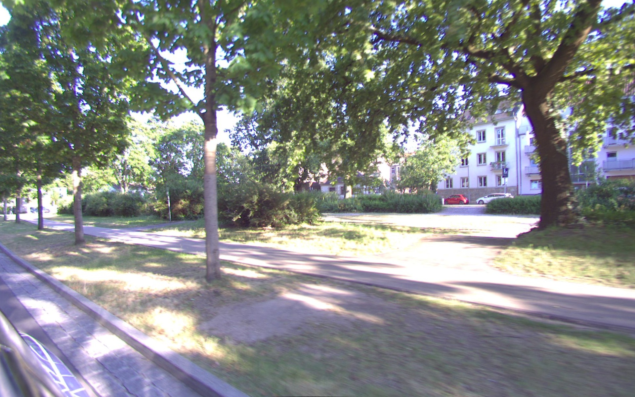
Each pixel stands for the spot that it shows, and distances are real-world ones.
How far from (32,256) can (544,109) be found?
1455 centimetres

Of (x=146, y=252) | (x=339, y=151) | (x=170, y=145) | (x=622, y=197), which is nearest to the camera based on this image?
(x=146, y=252)

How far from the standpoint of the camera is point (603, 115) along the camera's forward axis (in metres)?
10.9

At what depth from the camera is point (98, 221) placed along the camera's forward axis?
88.5 ft

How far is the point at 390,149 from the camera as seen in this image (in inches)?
542

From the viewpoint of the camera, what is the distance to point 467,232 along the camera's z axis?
13526 mm

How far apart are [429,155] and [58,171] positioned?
3125cm

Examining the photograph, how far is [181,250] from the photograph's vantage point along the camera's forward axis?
364 inches

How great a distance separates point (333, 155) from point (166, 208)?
13.6 m

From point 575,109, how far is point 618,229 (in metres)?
3.48

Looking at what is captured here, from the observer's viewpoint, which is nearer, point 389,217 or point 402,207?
point 389,217

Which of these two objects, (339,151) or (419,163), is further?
(419,163)

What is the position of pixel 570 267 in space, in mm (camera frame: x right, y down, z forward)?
(4206, 1116, 5393)

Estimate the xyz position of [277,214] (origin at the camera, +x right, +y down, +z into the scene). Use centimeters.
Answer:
(-125, 60, 1189)

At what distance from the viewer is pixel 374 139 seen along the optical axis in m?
11.4

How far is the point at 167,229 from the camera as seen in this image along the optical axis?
16.2 m

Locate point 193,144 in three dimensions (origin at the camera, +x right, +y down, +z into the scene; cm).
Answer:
(-2767, -1188, 7686)

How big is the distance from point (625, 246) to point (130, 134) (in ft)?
44.7

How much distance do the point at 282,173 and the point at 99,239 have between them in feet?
26.0

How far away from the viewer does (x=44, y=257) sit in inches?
357

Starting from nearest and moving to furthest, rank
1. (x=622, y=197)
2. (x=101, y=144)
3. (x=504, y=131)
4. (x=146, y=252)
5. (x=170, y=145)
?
(x=146, y=252)
(x=101, y=144)
(x=622, y=197)
(x=504, y=131)
(x=170, y=145)

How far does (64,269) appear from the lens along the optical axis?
24.2 feet

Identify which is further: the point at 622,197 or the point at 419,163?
the point at 419,163
